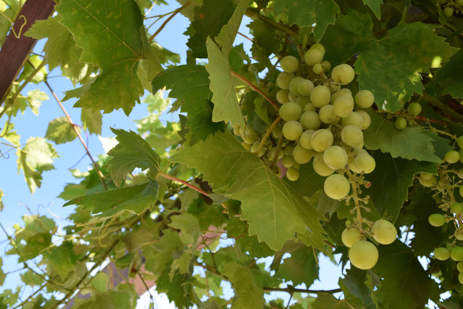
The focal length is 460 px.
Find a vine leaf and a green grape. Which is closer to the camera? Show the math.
Vine leaf: pixel (253, 189), depth ≈ 30.2 cm
Green grape: pixel (363, 255), depth ≈ 24.4 cm
Compare the depths: 24.4 < 30.2
Closer: green grape
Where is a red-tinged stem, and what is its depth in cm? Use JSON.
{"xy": [256, 89], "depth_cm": 36.2}
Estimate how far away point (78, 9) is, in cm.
32.1
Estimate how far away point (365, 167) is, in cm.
26.6
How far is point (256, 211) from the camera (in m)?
0.285
